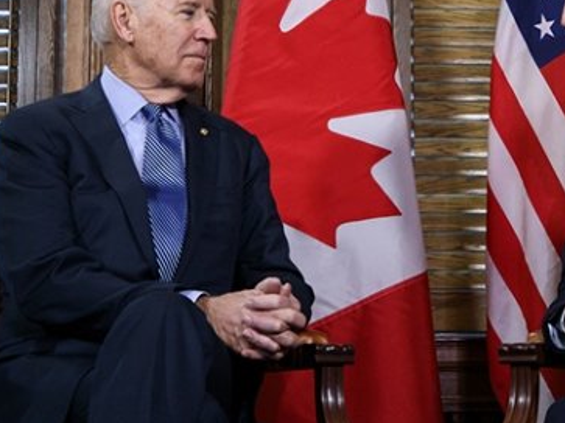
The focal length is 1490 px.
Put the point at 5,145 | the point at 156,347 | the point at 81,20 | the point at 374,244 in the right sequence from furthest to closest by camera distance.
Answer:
the point at 81,20 > the point at 374,244 > the point at 5,145 > the point at 156,347

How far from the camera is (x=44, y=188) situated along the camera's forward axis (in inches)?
105

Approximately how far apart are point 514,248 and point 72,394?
1290 millimetres

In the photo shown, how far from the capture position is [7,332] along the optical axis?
2689 millimetres

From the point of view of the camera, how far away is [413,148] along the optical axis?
4260mm

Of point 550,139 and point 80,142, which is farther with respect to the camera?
point 550,139

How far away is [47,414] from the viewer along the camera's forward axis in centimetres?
244

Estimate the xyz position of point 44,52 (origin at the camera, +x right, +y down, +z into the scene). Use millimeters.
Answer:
(-701, -472, 4474)

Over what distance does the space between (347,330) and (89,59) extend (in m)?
1.09

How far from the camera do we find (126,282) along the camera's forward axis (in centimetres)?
257

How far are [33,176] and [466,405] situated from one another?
1517 millimetres

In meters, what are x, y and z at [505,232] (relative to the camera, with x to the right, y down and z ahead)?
(0.51, 0.05, 3.38)

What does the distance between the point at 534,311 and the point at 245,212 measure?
0.79 metres

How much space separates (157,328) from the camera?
2282mm

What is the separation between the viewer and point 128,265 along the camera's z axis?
2.65m

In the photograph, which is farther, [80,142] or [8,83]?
[8,83]

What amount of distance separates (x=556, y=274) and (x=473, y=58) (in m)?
1.08

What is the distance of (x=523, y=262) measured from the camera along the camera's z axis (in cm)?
336

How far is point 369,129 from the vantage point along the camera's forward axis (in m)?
3.34

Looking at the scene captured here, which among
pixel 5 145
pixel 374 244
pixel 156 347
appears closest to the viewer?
pixel 156 347

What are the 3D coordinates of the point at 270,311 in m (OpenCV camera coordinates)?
(-0.02, 0.17, 2.49)

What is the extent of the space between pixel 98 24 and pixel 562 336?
110 centimetres

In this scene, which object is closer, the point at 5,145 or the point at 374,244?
the point at 5,145
